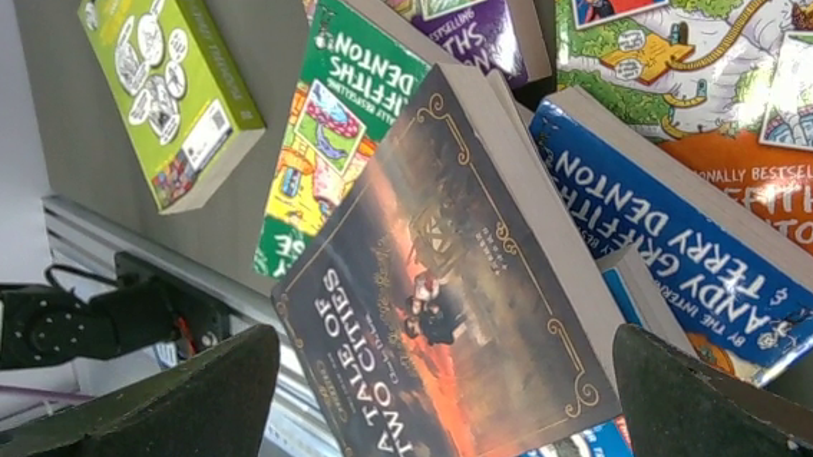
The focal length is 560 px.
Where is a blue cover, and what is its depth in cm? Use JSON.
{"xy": [750, 321], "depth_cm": 19.9}
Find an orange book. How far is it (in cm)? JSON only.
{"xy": [747, 37], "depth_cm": 20.0}
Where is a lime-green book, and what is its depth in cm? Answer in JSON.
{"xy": [187, 106], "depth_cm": 41.5}
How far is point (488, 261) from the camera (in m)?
0.216
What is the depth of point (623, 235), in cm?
21.7
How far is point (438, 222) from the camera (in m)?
0.233
